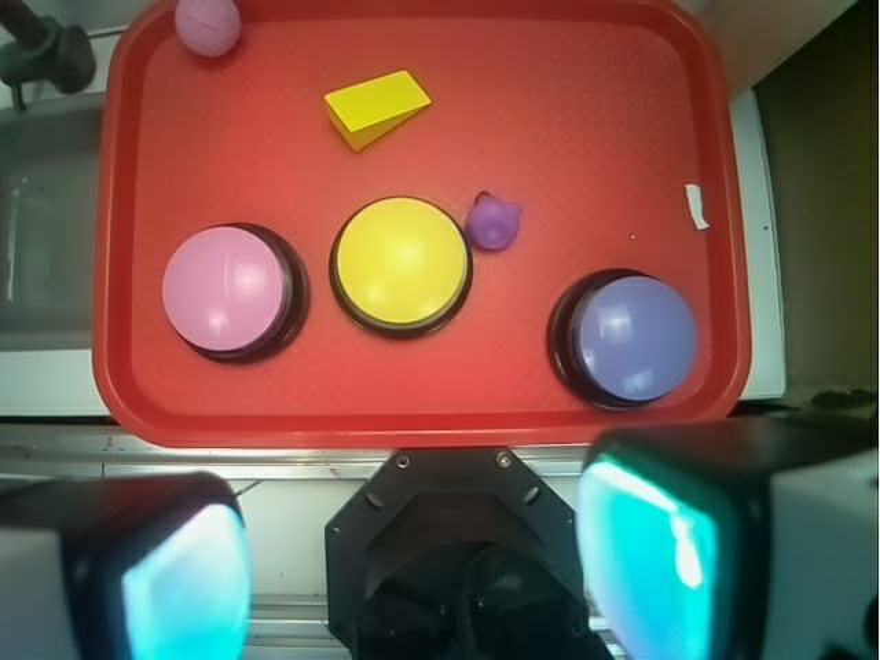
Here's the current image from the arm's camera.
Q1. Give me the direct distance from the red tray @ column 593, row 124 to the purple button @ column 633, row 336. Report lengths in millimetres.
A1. That's roughly 146 millimetres.

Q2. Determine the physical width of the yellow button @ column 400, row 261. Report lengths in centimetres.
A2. Somewhere near 7.7 centimetres.

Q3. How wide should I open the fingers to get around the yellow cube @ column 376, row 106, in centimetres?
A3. 3.4 centimetres or so.

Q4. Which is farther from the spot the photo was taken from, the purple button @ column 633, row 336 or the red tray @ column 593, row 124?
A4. That would be the red tray.

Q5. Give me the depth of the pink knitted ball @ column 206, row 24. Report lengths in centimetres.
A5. Approximately 26.0 centimetres.

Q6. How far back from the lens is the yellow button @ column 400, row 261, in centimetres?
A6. The camera is 24.9 centimetres from the yellow button @ column 400, row 261.

